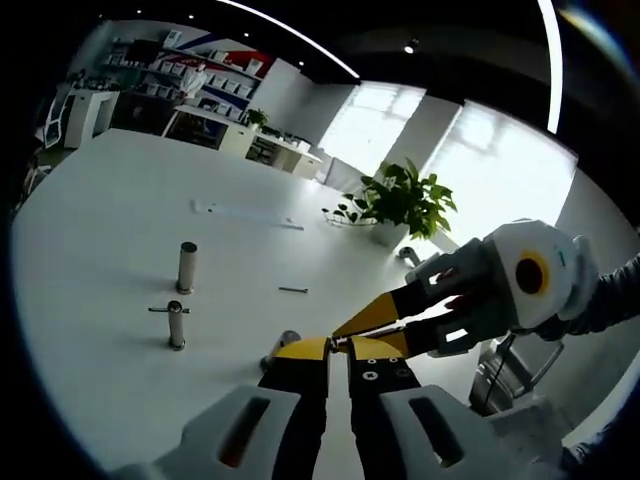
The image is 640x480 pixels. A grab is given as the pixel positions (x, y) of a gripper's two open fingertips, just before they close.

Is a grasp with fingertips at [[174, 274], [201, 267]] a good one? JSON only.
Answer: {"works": true}

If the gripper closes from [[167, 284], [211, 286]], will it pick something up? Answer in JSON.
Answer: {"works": false, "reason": "misses"}

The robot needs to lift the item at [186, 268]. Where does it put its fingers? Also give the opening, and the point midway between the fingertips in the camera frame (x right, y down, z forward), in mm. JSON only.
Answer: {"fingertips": [[170, 264], [203, 270]], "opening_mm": 43, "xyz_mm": [-172, 28, 204]}

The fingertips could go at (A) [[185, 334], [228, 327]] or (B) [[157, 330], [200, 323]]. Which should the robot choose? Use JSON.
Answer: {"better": "B", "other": "finger_hits_object"}

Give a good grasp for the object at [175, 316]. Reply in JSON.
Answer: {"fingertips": [[156, 306], [197, 348]]}

